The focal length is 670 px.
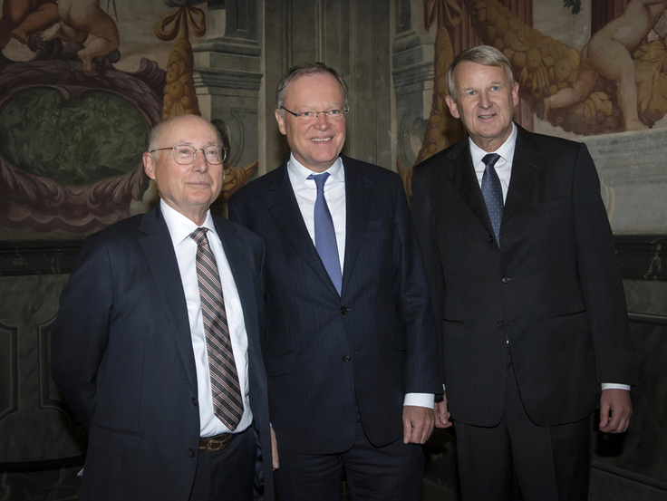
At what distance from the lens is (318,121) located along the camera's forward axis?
8.37 ft

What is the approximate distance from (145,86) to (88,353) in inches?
125

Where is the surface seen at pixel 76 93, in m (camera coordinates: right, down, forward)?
(-1.77, -1.08, 4.58)

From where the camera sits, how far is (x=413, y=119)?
523 cm

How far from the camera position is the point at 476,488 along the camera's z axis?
2.64 m

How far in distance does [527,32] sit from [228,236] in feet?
9.05

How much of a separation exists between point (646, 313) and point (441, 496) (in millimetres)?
2096

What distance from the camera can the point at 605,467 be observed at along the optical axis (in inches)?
157

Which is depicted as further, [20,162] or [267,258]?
[20,162]

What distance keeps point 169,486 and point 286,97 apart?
1.49 m

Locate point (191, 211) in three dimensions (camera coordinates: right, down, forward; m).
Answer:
(-0.49, -0.13, 2.30)

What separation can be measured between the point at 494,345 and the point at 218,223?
1.14 metres

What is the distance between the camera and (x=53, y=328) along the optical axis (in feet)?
7.18

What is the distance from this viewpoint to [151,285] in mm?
2131

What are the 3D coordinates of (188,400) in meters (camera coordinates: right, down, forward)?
(-0.45, 0.47, 2.09)

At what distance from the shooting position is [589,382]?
2.57 m

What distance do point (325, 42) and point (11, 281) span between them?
9.84ft

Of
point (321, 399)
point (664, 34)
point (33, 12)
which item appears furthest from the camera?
point (33, 12)

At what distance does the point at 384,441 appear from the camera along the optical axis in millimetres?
2441

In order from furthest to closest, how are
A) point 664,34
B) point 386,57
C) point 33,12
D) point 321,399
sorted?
point 386,57 → point 33,12 → point 664,34 → point 321,399

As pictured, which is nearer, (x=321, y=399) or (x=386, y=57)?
(x=321, y=399)

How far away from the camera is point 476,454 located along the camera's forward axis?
8.59 ft

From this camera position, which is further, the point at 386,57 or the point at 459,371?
the point at 386,57
